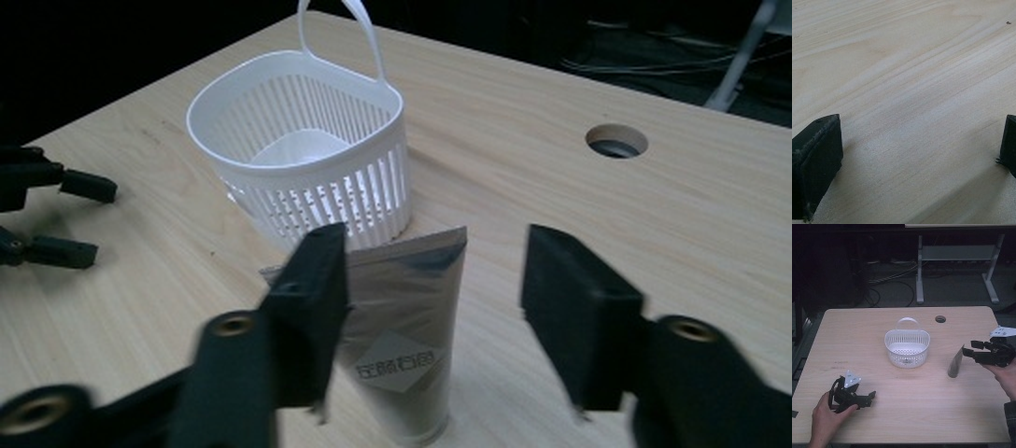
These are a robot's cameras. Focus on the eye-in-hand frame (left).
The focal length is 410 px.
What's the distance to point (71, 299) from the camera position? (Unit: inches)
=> 12.4 inches.
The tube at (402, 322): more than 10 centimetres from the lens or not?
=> Yes.
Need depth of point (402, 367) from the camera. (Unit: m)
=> 0.155 metres.
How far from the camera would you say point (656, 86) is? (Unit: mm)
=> 1550 millimetres.
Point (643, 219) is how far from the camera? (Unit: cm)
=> 29.2 centimetres.
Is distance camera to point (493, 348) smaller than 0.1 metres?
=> No.
